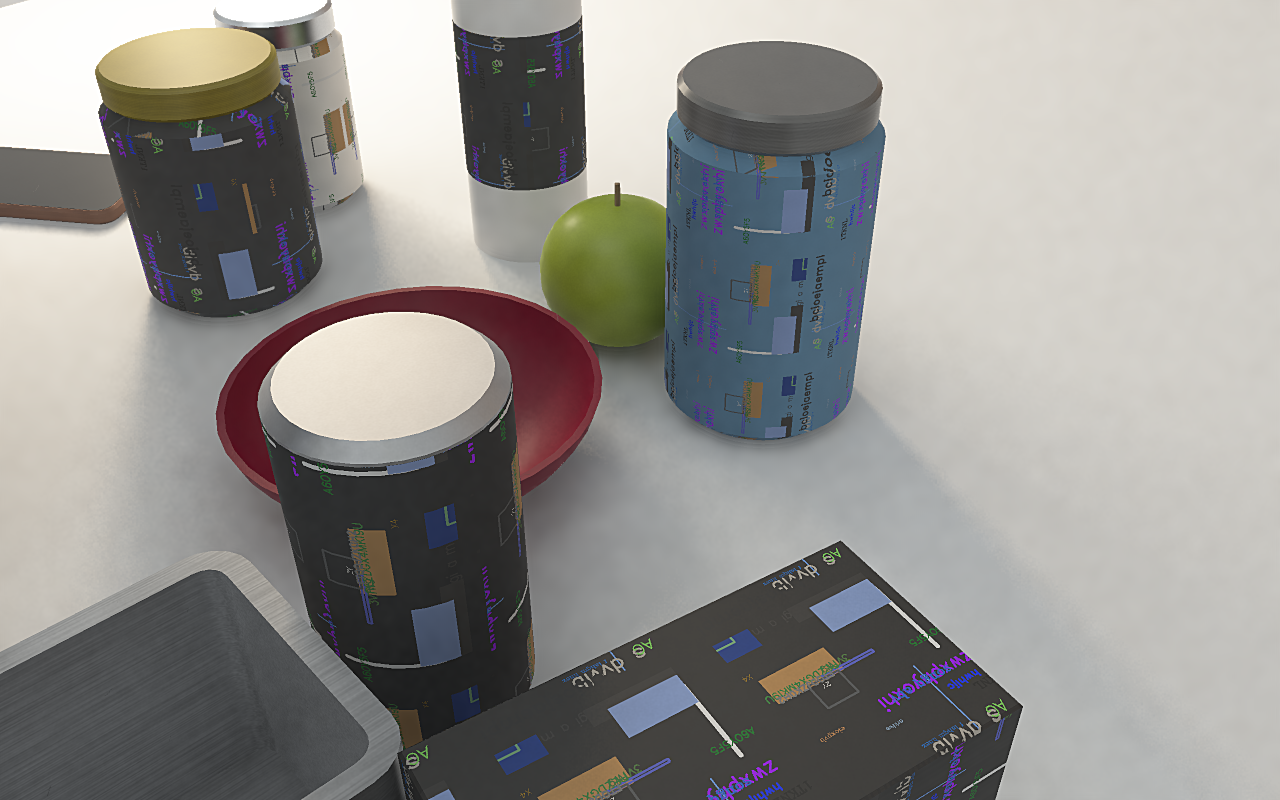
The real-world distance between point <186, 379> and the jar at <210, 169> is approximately 9 centimetres.
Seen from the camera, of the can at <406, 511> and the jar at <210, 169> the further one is the jar.
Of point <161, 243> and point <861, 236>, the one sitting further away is point <161, 243>.
